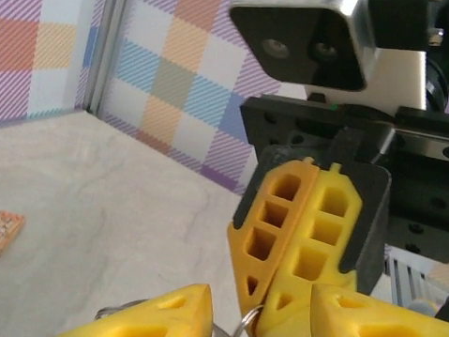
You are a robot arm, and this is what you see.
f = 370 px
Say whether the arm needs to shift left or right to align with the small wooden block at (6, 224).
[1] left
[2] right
1
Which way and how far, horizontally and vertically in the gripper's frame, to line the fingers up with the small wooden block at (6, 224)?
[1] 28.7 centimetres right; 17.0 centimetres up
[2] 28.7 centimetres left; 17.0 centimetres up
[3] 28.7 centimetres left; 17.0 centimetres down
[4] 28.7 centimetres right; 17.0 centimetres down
3
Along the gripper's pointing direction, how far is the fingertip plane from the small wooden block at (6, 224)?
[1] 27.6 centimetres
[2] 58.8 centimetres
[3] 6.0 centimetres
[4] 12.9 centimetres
1
